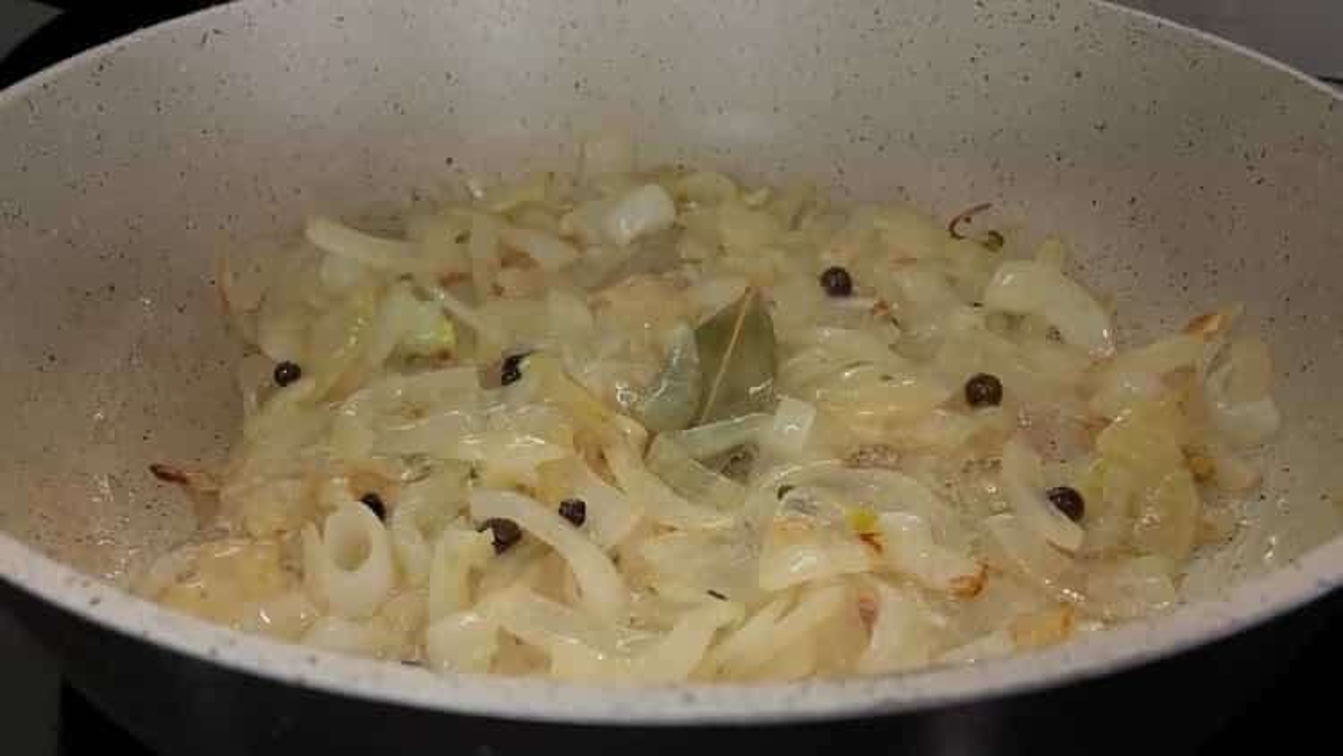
From the camera, how far is the translucent onion slice at (566,547)? Tell me briefly. Close to 472 millimetres.
